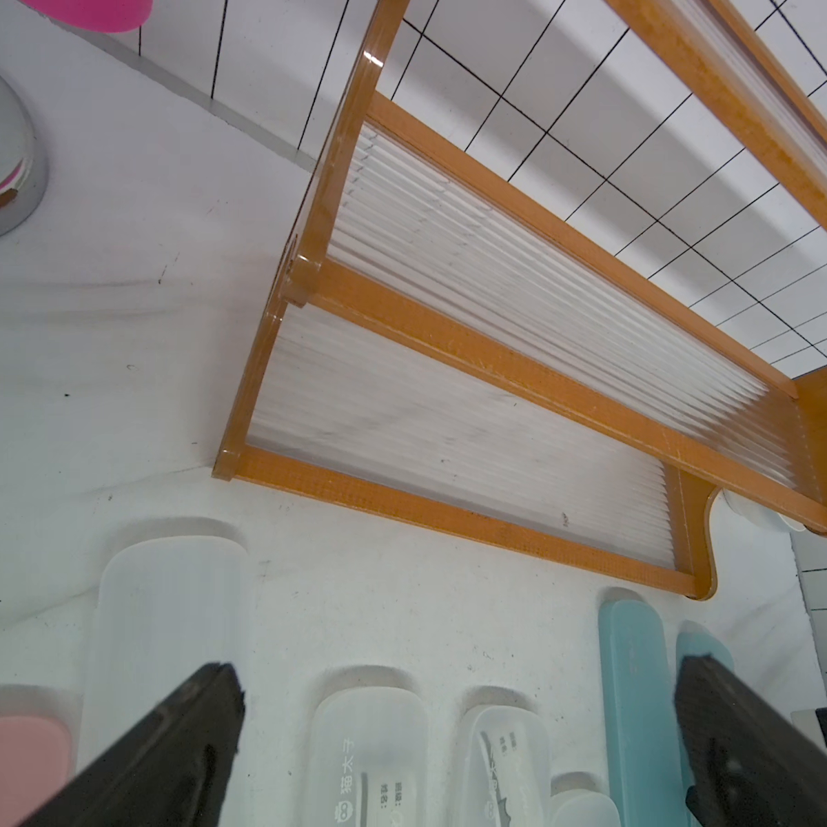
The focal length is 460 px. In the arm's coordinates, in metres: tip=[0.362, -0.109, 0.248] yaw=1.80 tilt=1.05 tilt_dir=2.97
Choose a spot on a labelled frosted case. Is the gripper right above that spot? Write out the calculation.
Labelled frosted case: pixel (369, 725)
Spot straight below the gripper: (220, 665)
Offset right in the image ≈ 0.095 m
Offset up in the image ≈ -0.033 m
Image right, in the arm's axes = (cos(yaw), sin(yaw)) = (cos(1.80), sin(1.80)) = (-0.227, 0.974)
Image up, in the arm's axes = (-sin(yaw), cos(yaw)) = (-0.974, -0.227)
Move = offset right × image right + offset up × image up = 0.095 × (-0.227, 0.974) + (-0.033) × (-0.974, -0.227) = (0.011, 0.100) m
New position = tip + move = (0.362, -0.109) + (0.011, 0.100) = (0.373, -0.009) m
Distance to move = √(0.011² + 0.100²) = 0.101 m
Lined up (within 0.02 m)? 0.101 ≥ 0.02, so no
